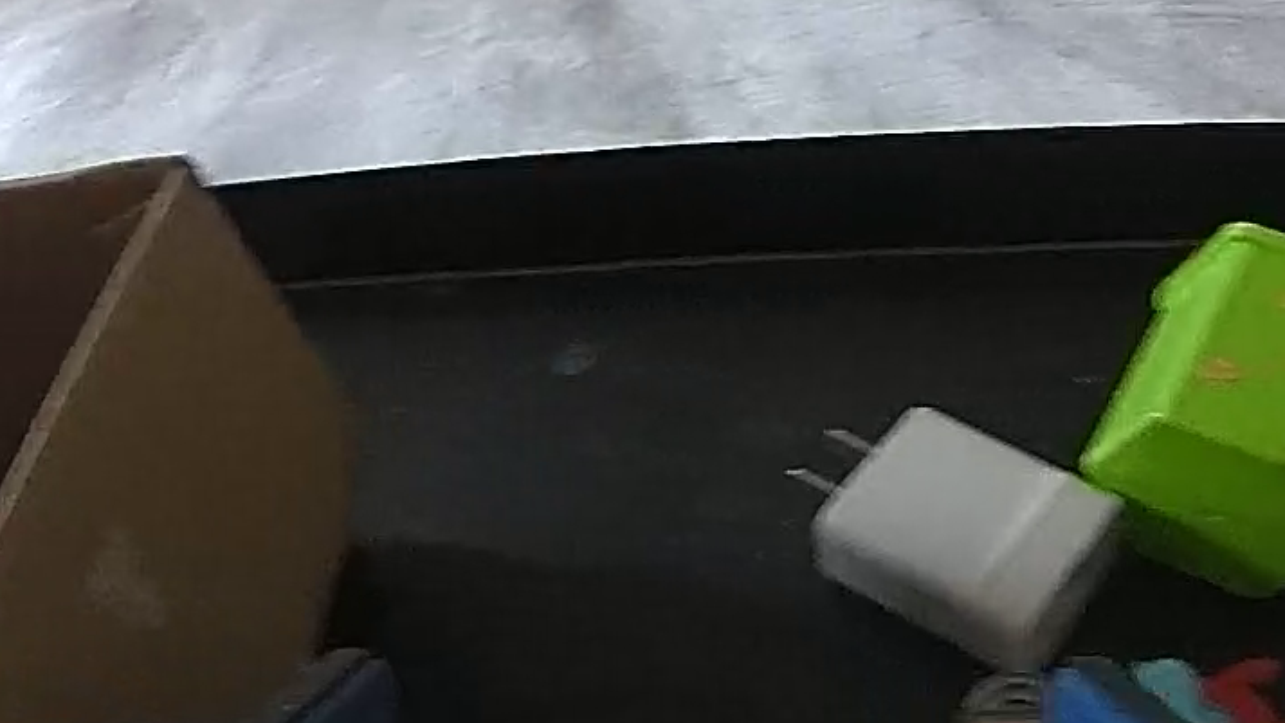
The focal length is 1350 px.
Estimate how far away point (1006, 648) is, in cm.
21.4
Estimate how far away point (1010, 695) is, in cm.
21.2
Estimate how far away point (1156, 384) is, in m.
0.21
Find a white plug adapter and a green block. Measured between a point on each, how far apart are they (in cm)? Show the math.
White plug adapter: pixel (954, 534), depth: about 22.4 cm
Green block: pixel (1244, 437), depth: about 20.0 cm
Difference across the image: about 4.6 cm
Depth difference = 22.4 - 20.0 = 2.4 cm
Straight-line distance = sqrt(difference across the image^2 + depth difference^2) = sqrt(4.6^2 + 2.4^2) = 5.2 cm
